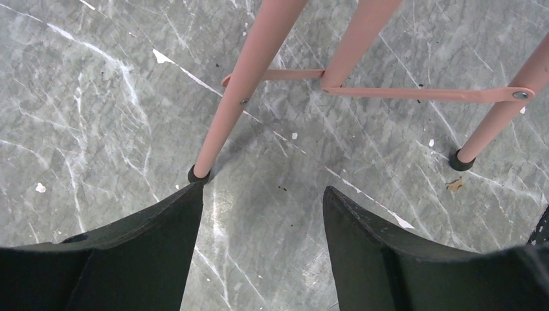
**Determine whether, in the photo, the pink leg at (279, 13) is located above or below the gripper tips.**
Above.

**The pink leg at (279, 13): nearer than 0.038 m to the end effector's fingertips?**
Nope.

